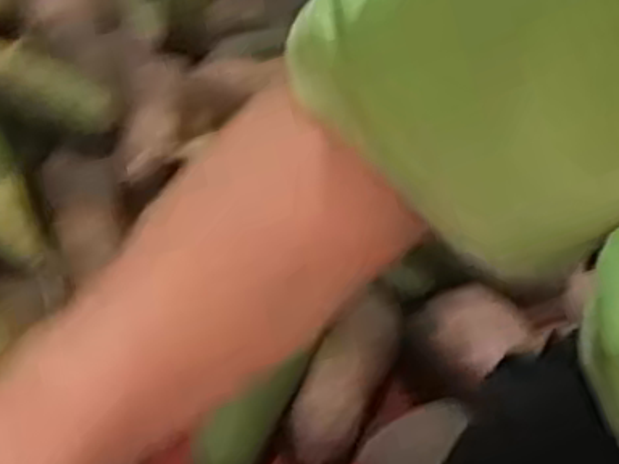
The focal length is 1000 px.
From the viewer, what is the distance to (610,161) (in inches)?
10.40

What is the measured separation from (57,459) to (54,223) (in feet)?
1.835

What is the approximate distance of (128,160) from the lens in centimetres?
81.4

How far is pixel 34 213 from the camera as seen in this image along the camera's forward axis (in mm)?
818

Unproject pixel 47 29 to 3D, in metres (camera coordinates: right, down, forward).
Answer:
(-0.239, -0.184, 0.878)

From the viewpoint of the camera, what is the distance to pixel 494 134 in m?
0.281

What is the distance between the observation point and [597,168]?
0.879 ft

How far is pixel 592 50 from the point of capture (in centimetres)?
24.7

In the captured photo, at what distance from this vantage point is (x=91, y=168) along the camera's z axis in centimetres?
82.2

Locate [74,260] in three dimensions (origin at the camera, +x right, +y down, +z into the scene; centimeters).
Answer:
(-19.5, 2.3, 81.0)

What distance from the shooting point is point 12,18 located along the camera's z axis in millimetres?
1019

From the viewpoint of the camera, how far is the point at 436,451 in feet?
2.462

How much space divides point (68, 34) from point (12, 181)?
154 mm

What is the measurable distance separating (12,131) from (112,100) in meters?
0.095

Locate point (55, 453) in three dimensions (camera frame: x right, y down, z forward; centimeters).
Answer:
(-7.3, 6.3, 28.2)
